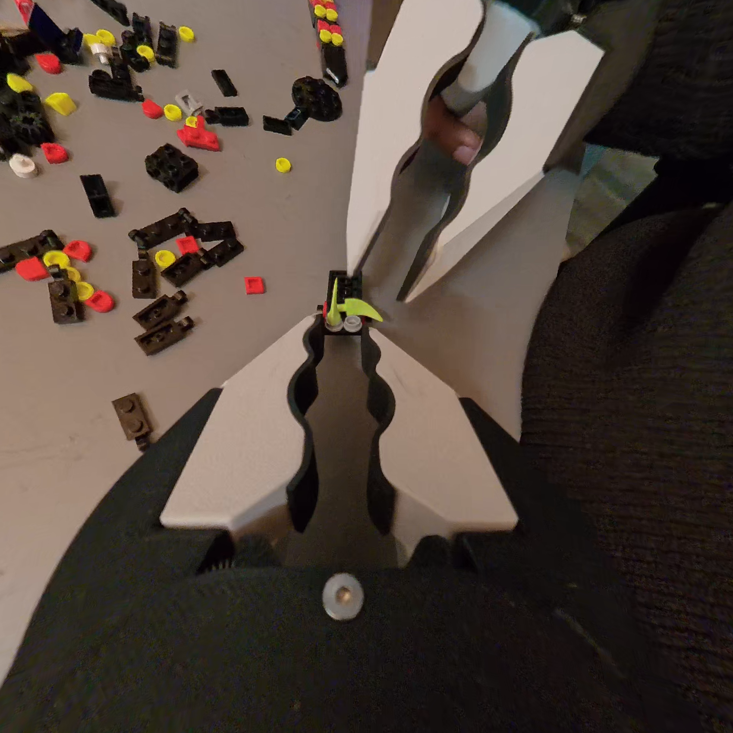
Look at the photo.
For the surface at (185, 36) and the surface at (14, 650), how much farther from the camera is the first?
(A) 3.6 inches (B) 7.1 inches (C) 1.8 inches (D) 0.9 inches

A

What distance separates the surface at (599, 488) from the surface at (14, 650)?
(A) 8.9 inches (B) 16.5 inches

A

How far away from the viewer does the surface at (642, 394) sit?
(A) 12.2 inches (B) 7.1 inches (C) 20.8 inches

B

In terms of depth, which comes first from the camera: the surface at (64, 17) or the surface at (386, 37)?
(A) the surface at (64, 17) (B) the surface at (386, 37)

B

The surface at (388, 558) is how far from the camera?
(A) 2.4 inches (B) 5.9 inches (C) 9.2 inches (D) 3.8 inches

B

I'm wondering how far the surface at (642, 394) is from the surface at (185, 36).
(A) 12.3 inches (B) 8.6 inches (C) 17.5 inches

A

Compute the norm of the vector from the surface at (386, 37) to the surface at (64, 17).
(A) 3.4 inches (B) 5.0 inches (C) 7.2 inches

C

